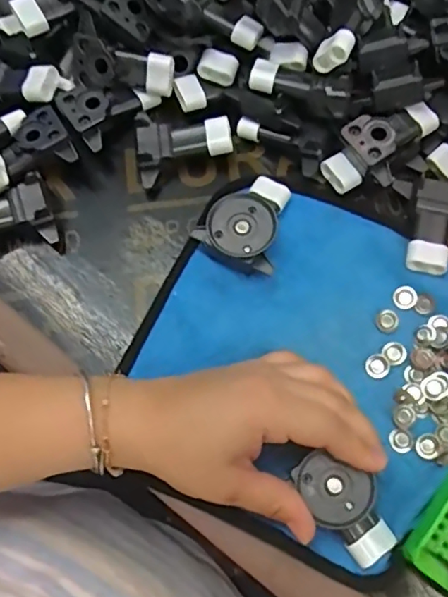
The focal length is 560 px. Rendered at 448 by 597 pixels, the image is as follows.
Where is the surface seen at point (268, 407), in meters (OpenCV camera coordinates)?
(0.022, 0.053, 0.270)

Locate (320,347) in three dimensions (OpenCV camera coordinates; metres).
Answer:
(0.060, 0.030, 0.342)

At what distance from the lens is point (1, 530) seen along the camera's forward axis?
32.9cm

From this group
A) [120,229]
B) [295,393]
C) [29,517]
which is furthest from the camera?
[120,229]

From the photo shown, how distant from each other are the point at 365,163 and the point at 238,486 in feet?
0.695

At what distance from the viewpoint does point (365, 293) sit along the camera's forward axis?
0.350 m

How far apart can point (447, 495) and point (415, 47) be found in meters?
0.280

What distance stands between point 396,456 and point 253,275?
14.0 centimetres

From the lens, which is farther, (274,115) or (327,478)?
(274,115)

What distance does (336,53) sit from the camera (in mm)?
343

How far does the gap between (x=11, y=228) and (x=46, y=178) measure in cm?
4.3

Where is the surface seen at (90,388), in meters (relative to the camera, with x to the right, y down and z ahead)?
(-0.068, 0.047, 0.290)

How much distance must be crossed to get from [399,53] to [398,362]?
19.7 cm

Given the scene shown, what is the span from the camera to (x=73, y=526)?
348mm

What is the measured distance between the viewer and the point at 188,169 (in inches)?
15.38

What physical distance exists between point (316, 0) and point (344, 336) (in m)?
0.224

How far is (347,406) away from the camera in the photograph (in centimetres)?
29.4

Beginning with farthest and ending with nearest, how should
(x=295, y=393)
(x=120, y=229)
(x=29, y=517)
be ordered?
(x=120, y=229) → (x=29, y=517) → (x=295, y=393)

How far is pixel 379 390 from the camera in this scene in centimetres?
33.0

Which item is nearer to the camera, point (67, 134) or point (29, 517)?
point (29, 517)

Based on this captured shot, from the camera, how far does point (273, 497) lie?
0.920 feet

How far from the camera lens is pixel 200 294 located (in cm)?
36.1
